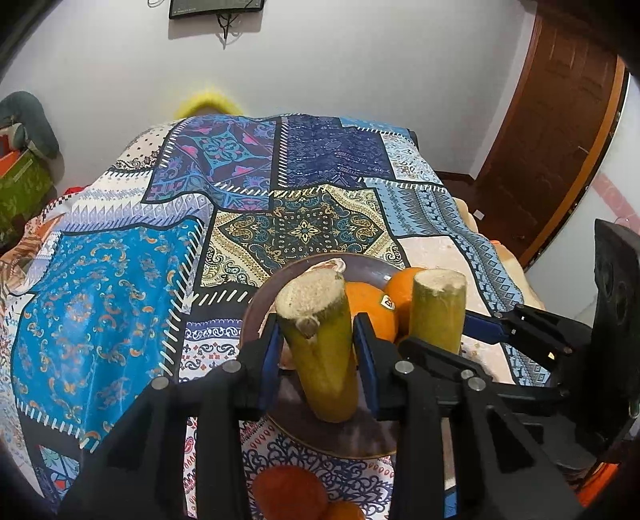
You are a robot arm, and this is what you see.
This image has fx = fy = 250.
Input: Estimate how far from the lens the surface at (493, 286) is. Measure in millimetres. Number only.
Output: 277
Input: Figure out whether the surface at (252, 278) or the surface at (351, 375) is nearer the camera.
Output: surface at (351, 375)
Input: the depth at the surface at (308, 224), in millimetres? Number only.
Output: 310
